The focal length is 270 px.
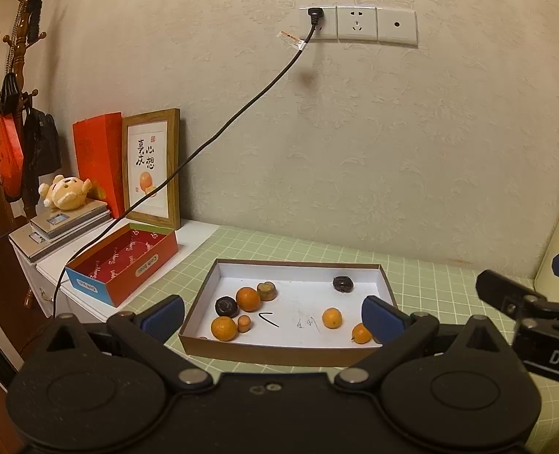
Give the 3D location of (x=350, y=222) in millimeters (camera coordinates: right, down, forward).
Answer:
(174, -12, 655)

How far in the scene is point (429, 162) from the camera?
0.526 metres

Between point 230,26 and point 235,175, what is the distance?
0.408 meters

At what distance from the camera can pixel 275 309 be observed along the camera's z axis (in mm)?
467

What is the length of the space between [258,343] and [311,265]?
192 millimetres

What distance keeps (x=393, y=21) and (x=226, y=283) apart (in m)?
0.664

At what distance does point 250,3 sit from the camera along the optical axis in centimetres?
50.3

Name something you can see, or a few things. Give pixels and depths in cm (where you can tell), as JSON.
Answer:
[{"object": "shallow white tray", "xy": [299, 268], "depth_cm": 52.6}, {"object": "green gridded tabletop", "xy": [445, 277], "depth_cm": 52.7}, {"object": "open red box", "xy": [123, 262]}]

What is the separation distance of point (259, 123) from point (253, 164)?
0.109m

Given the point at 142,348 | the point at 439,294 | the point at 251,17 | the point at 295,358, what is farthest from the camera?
the point at 251,17

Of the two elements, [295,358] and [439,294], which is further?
[439,294]

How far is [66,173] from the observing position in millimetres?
1036

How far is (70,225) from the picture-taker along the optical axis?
683 millimetres

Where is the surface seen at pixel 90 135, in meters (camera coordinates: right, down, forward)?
(-0.655, -0.321, 0.743)

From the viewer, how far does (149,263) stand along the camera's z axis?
0.545m

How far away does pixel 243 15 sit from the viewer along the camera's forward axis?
1.721 ft

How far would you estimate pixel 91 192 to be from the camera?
2.771ft

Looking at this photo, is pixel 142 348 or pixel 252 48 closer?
pixel 142 348
